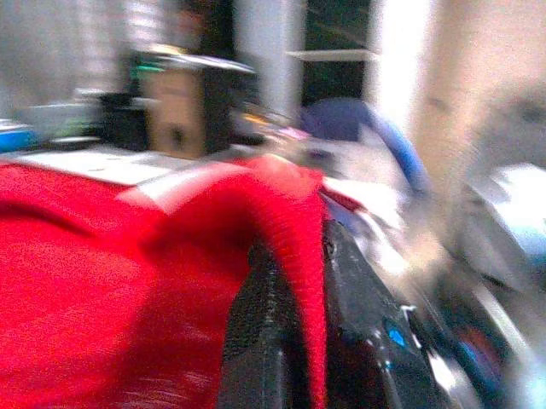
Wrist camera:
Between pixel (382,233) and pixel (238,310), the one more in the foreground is pixel (238,310).
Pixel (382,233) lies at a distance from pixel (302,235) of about 29.7 inches.
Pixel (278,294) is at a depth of 2.5 inches.
